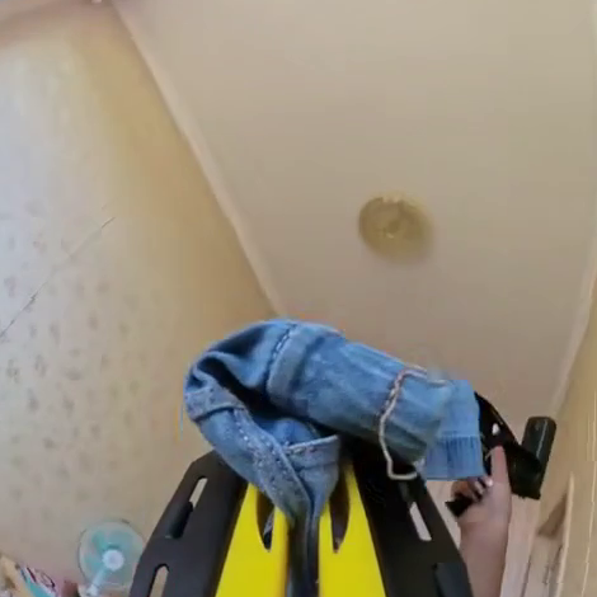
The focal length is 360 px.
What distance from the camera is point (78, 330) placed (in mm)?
1560

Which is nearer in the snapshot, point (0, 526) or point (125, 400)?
point (0, 526)

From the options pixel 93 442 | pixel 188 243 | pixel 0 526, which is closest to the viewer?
pixel 0 526

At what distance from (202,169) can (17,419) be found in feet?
5.592

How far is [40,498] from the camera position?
4.181ft

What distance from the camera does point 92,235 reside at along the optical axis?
163.8cm

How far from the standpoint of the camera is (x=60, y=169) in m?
1.499

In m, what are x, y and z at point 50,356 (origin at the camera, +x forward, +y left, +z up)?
(1.435, 1.139, -0.175)

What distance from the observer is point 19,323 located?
1.332 metres

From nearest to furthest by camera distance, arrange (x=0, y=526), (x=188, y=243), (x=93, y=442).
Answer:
1. (x=0, y=526)
2. (x=93, y=442)
3. (x=188, y=243)

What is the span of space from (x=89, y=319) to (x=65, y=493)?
0.876 meters

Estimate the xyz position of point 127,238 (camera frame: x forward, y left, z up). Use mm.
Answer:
(1795, 864, 358)

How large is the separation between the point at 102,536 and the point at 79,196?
64.35 inches

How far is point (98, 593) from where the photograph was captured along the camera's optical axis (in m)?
1.174

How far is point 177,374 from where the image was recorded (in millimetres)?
2029

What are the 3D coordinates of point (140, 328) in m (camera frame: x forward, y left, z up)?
(1.844, 0.841, -0.117)

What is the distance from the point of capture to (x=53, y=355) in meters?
1.451

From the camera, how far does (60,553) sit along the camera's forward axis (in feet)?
4.171

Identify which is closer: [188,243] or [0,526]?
[0,526]

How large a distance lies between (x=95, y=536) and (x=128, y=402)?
0.726 metres

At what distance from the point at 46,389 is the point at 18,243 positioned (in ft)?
2.202

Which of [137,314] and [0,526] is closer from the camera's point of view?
[0,526]

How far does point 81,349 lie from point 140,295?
0.424m
